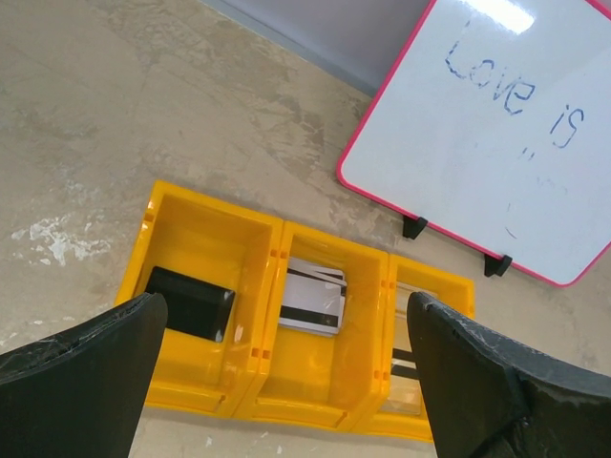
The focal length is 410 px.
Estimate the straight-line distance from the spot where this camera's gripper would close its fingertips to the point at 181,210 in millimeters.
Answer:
248

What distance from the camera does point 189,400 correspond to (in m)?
0.344

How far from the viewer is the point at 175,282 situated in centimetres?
39.7

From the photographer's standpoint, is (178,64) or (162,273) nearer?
(162,273)

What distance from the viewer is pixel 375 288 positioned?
0.415 metres

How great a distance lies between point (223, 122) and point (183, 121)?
1.81 inches

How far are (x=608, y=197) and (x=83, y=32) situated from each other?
673mm

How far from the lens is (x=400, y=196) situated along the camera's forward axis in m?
0.517

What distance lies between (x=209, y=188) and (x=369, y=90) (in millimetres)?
302

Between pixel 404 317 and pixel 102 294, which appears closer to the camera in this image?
pixel 102 294

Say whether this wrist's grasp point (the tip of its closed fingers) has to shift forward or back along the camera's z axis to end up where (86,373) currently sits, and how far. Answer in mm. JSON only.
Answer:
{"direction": "back", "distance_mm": 55}

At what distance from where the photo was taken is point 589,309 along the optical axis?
67.7cm

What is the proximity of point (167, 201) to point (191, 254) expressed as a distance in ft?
0.255

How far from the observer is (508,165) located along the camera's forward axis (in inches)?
20.07

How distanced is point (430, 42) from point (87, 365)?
17.74 inches

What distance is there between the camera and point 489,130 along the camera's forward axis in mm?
486

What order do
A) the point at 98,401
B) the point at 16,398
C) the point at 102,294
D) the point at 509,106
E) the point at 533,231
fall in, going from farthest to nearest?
the point at 533,231, the point at 509,106, the point at 102,294, the point at 98,401, the point at 16,398

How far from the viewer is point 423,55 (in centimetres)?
44.1

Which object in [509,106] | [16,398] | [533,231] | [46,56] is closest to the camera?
[16,398]

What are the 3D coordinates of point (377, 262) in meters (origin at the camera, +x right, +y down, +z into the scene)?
(0.074, 0.035, 0.421)

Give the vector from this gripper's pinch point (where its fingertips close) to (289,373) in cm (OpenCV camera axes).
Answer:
(-0.9, 12.4, 27.6)

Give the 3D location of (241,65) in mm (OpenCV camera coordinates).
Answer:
(-81, -205, 515)

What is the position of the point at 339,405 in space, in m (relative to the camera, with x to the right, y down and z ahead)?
(0.034, 0.177, 0.409)

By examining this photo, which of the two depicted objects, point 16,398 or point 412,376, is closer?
point 16,398

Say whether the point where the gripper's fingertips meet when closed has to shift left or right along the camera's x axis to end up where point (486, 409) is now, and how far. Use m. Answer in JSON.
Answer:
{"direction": "right", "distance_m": 0.046}

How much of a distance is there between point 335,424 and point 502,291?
34.5cm

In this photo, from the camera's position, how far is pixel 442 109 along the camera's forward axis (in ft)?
1.543
